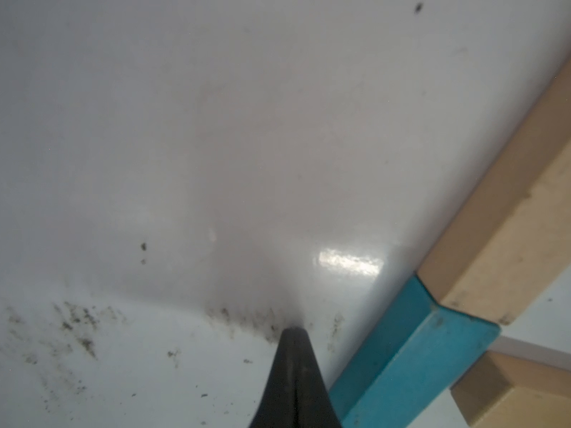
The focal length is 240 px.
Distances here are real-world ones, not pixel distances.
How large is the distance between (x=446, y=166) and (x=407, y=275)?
1.48 inches

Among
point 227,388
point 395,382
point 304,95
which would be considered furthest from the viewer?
point 227,388

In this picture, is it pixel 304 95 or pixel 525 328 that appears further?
pixel 525 328

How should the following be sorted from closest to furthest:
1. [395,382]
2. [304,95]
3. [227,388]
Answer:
1. [304,95]
2. [395,382]
3. [227,388]

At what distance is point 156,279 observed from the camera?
8.5cm

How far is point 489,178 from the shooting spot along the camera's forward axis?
66 millimetres

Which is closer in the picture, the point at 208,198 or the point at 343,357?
the point at 208,198

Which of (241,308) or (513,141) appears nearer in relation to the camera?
(513,141)

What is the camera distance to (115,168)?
0.069 metres

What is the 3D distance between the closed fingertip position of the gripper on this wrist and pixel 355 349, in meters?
0.027

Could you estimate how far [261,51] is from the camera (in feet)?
0.185

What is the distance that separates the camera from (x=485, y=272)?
6.6 centimetres

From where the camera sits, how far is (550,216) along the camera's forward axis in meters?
0.059

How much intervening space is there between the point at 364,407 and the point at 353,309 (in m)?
0.036

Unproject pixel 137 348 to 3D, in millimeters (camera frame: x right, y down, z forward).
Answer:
(-59, 51, 100)

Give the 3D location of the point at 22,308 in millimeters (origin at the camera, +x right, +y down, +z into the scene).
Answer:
(-94, 32, 90)

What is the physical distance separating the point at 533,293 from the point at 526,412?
6.7 centimetres

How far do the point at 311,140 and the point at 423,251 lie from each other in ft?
0.173

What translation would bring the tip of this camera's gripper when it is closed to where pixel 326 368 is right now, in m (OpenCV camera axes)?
(0.014, 0.015, 0.009)

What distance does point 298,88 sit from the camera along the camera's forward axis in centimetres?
6.0

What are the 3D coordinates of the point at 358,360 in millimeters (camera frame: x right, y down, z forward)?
(30, 55, 97)

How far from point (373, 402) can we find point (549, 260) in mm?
73

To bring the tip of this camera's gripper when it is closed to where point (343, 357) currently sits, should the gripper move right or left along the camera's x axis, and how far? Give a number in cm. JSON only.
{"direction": "right", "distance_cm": 2.1}

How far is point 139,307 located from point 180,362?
31 millimetres

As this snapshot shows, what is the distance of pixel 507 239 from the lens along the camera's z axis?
0.062 m

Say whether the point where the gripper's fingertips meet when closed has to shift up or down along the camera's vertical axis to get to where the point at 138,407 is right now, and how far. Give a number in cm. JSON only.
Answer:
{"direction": "down", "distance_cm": 3.6}

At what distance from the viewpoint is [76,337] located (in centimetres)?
9.7
